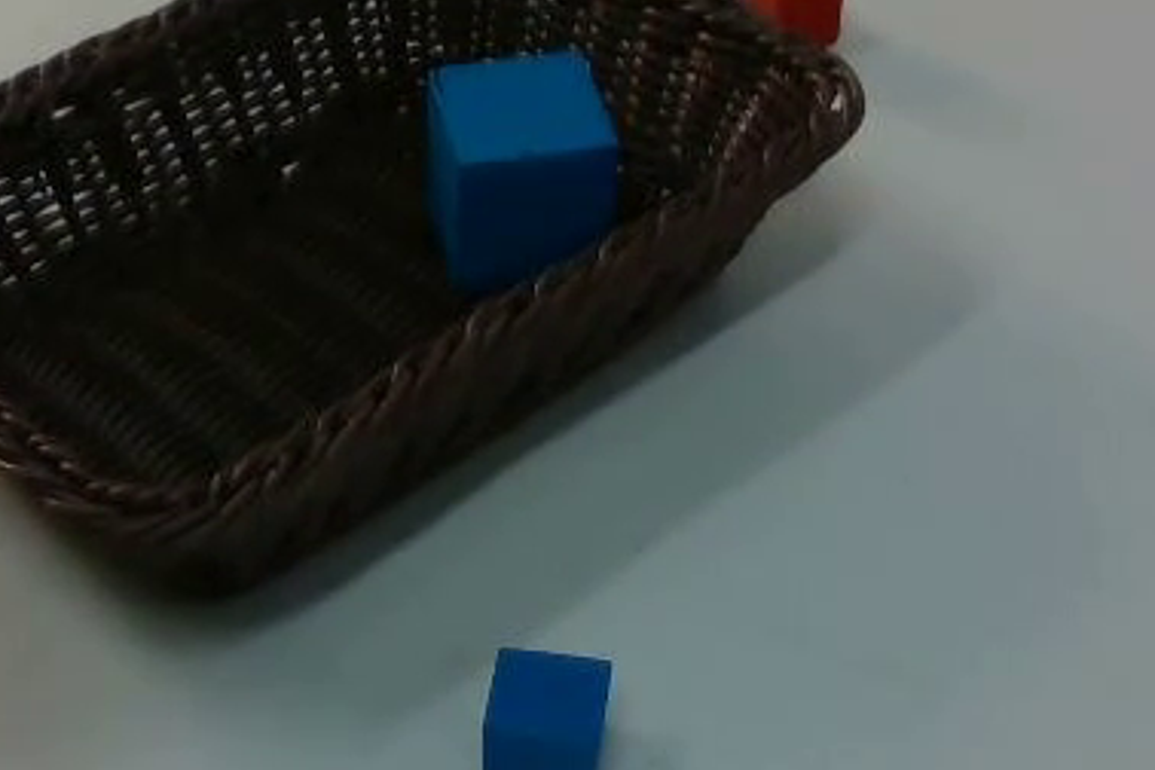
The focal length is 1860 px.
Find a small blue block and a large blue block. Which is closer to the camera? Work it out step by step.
Small blue block: at (548, 728), depth ≈ 45.9 cm
Large blue block: at (520, 160), depth ≈ 55.2 cm
Compare the depths: 45.9 < 55.2
Closer: small blue block
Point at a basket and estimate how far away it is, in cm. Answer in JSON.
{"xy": [340, 432], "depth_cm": 48.0}
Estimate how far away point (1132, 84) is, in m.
0.69
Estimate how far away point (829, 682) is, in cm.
50.0
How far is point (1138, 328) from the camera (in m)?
0.59
